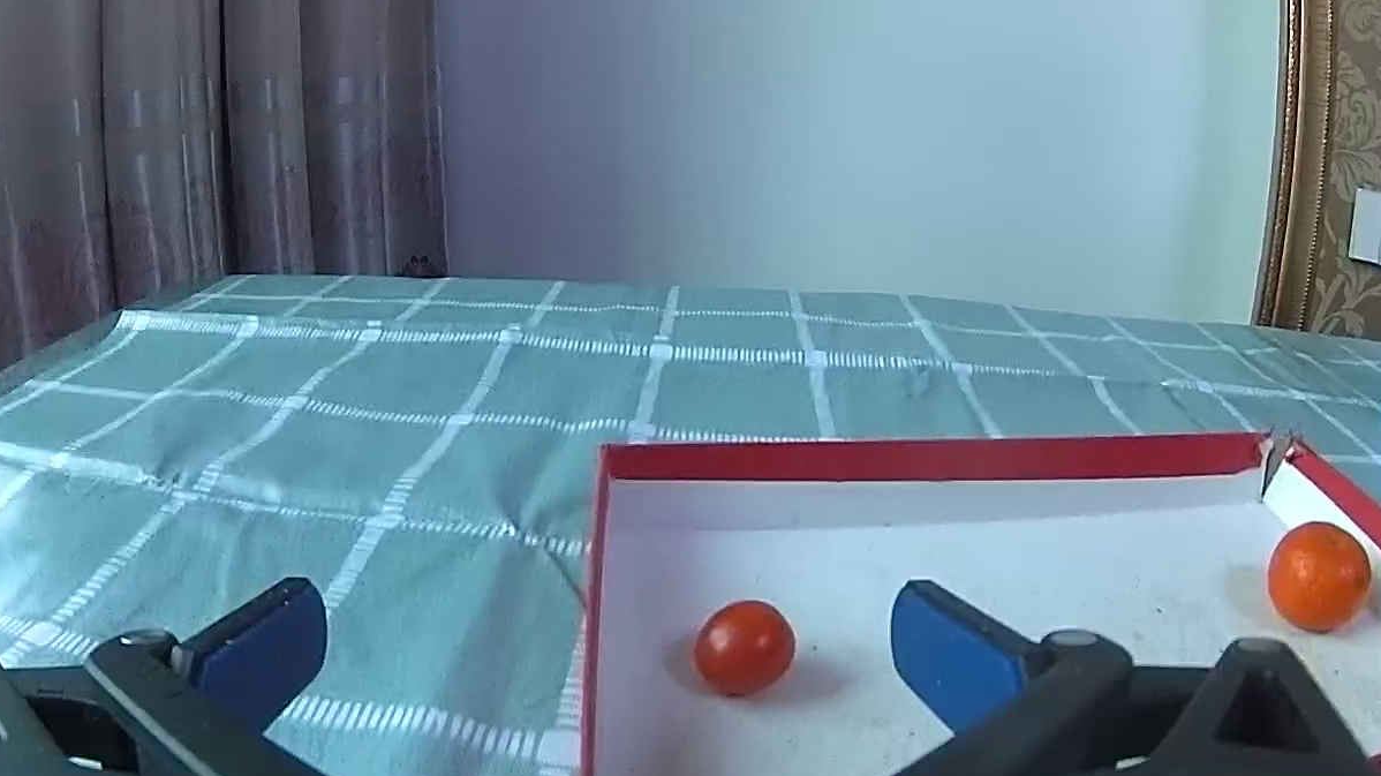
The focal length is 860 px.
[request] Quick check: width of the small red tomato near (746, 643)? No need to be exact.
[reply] ~1 in
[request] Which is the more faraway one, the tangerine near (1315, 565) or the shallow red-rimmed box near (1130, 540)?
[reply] The shallow red-rimmed box
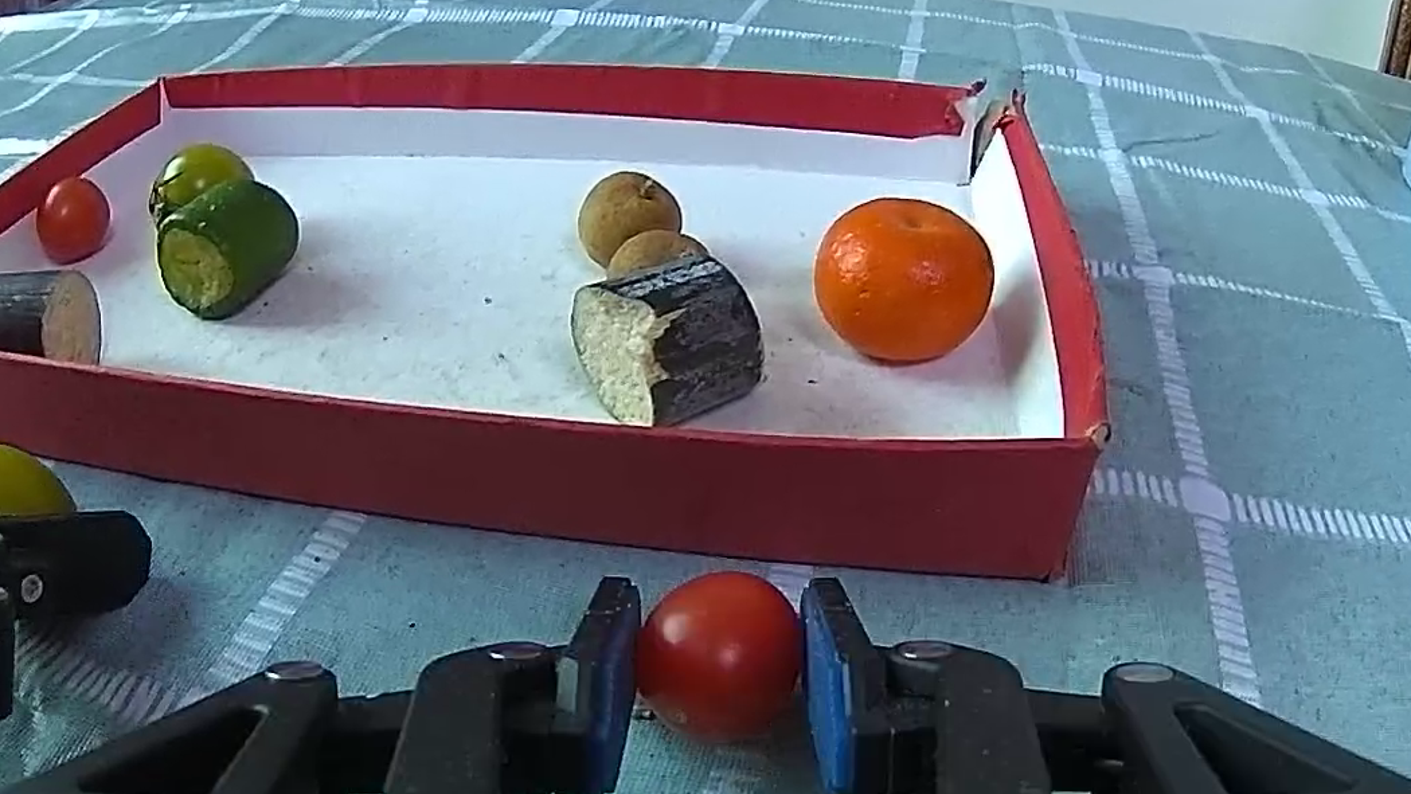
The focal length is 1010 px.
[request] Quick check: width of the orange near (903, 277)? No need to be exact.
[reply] ~2 in
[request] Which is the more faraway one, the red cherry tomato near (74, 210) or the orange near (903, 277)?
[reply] The red cherry tomato
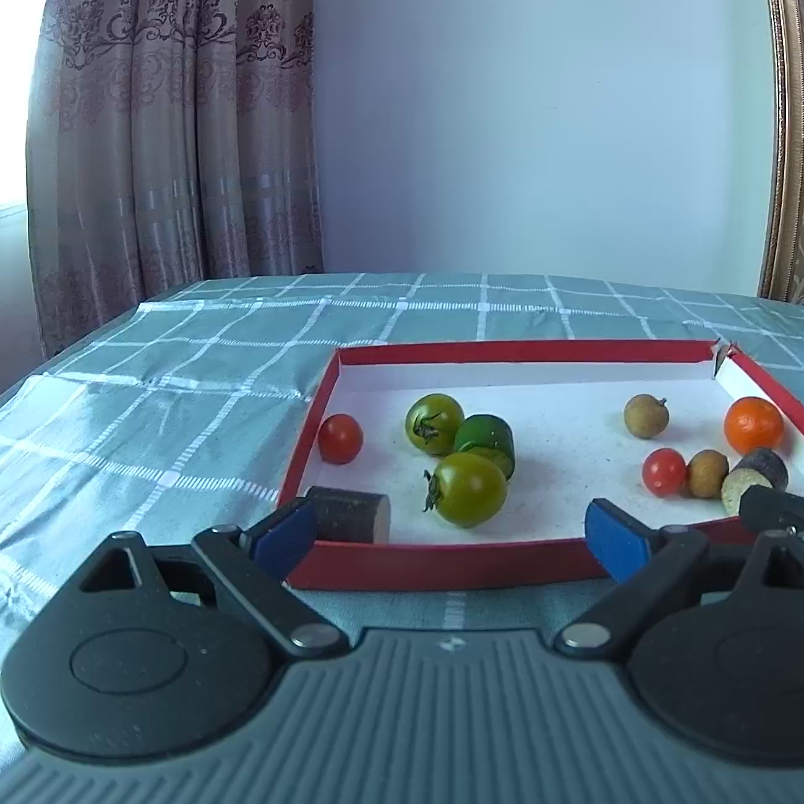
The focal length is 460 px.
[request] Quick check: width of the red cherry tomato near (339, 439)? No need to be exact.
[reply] ~1 in
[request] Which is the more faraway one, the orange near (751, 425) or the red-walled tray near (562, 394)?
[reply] The red-walled tray
